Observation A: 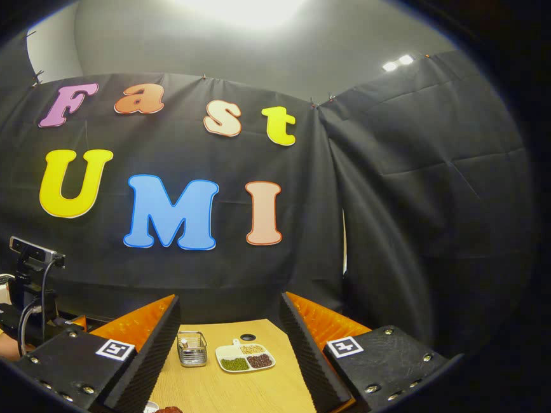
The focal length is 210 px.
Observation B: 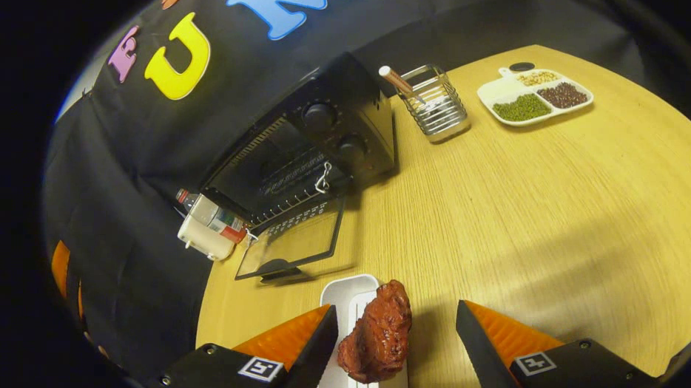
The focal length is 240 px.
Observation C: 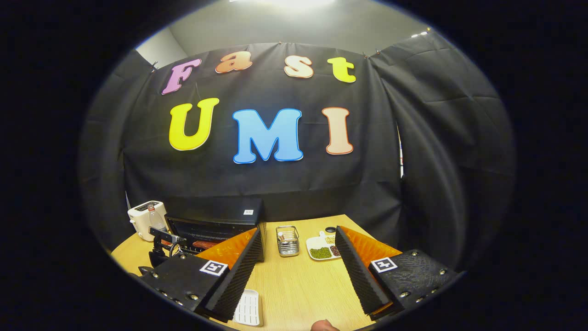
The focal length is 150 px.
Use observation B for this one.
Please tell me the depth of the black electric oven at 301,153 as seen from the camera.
18.3 inches or so.
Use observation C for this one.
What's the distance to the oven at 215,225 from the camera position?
The camera is 12.6 inches from the oven at 215,225.
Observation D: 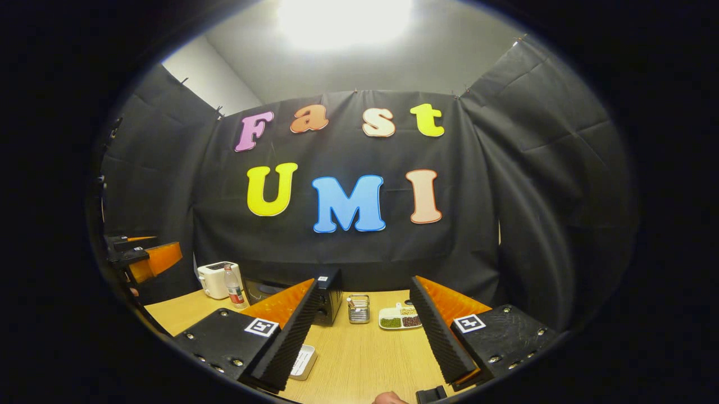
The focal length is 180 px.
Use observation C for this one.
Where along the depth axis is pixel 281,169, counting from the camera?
I'd say 27.1 inches.
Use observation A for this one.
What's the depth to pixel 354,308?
Around 32.7 inches.
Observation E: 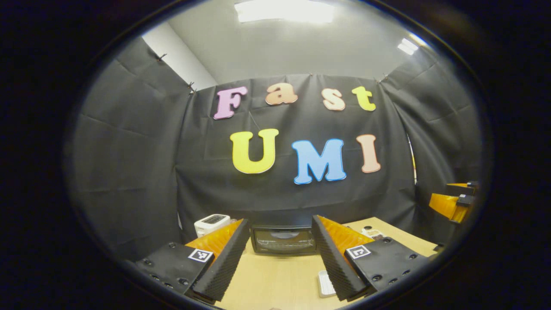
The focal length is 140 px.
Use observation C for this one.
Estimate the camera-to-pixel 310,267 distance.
I'd estimate 13.9 inches.
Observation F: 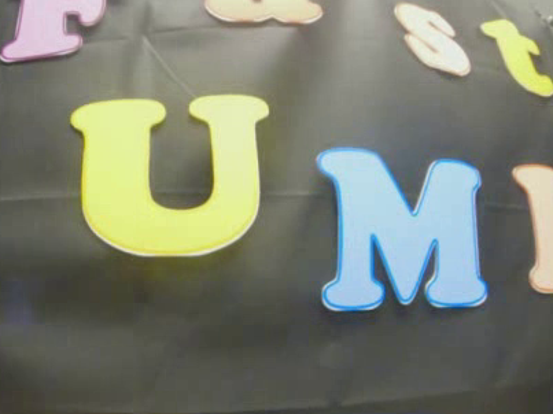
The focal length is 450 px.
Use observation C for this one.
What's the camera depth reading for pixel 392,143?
Around 30.3 inches.
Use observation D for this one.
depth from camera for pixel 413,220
It's roughly 32.6 inches from the lens.
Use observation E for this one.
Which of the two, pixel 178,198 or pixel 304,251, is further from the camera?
Farther: pixel 178,198
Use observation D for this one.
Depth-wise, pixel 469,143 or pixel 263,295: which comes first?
pixel 263,295
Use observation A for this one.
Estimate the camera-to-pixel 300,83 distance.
The camera is 59.4 inches from pixel 300,83.
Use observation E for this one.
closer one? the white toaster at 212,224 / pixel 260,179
It's the white toaster at 212,224.
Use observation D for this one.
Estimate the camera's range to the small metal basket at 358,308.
I'd say 20.6 inches.
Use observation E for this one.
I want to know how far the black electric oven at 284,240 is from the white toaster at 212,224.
Estimated: 14.5 inches.
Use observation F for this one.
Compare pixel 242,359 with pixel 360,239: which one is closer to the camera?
Pixel 242,359.
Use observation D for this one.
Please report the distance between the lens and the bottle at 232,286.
Looks like 18.6 inches.
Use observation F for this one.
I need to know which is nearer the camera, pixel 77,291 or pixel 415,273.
Pixel 77,291 is in front.
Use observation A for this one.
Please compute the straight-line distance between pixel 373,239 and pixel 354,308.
They're about 15.2 inches apart.
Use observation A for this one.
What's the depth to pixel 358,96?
Maybe 42.7 inches.
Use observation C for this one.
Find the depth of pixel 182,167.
23.1 inches or so.
